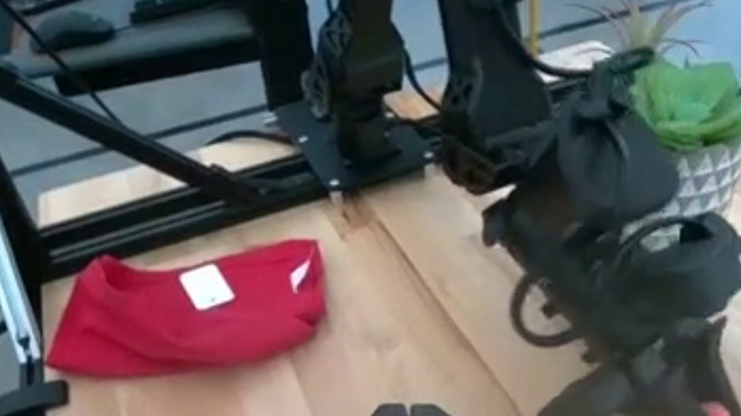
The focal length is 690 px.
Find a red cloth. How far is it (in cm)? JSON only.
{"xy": [132, 332], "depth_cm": 54.7}
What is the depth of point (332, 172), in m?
0.729
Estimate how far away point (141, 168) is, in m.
0.818
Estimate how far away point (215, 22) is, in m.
1.002
